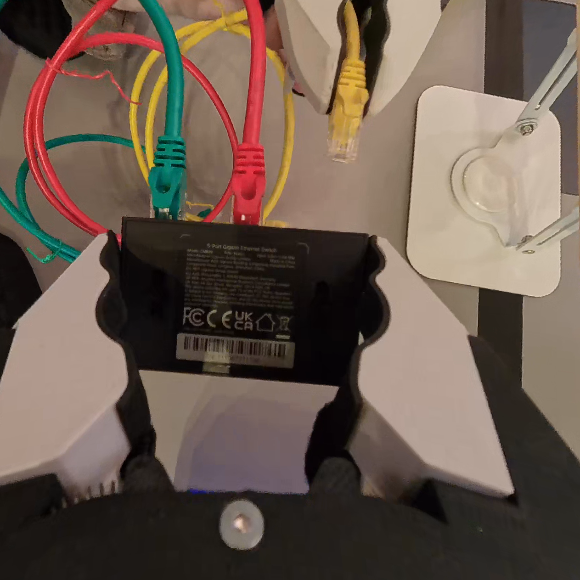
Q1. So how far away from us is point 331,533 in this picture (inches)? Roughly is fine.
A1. 2 inches

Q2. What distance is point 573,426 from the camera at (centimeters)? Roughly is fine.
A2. 42 centimeters

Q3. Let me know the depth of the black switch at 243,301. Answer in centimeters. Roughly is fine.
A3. 12 centimeters

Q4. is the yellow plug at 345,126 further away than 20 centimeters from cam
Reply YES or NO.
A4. NO

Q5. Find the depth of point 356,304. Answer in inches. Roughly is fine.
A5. 5 inches

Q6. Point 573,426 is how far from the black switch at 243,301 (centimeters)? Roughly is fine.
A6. 44 centimeters

